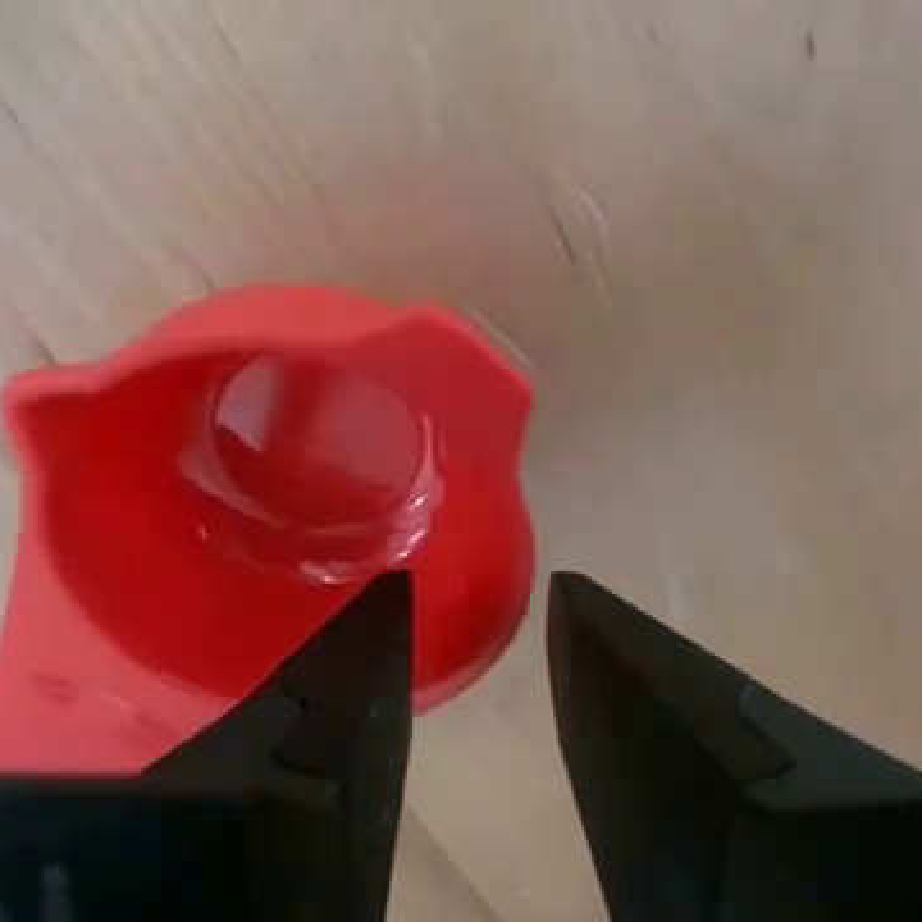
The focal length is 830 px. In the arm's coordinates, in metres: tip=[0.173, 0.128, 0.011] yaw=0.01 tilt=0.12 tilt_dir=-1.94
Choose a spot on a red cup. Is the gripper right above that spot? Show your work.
Red cup: pixel (254, 513)
Where the gripper would land: (487, 598)
Offset right in the picture ≈ -0.034 m
Offset up in the picture ≈ 0.001 m
Picture right, in the arm's axes = (cos(yaw), sin(yaw)) = (cos(0.01), sin(0.01)) = (1.000, 0.010)
Picture up, in the arm's axes = (-sin(yaw), cos(yaw)) = (-0.010, 1.000)
Move = offset right × picture right + offset up × picture up = -0.034 × (1.000, 0.010) + 0.001 × (-0.010, 1.000) = (-0.034, 0.001) m
Goal = tip + move = (0.173, 0.128) + (-0.034, 0.001) = (0.139, 0.129) m
Length of the move = √((-0.034)² + 0.001²) = 0.034 m
Lined up (within 0.02 m)? 0.034 ≥ 0.02, so no
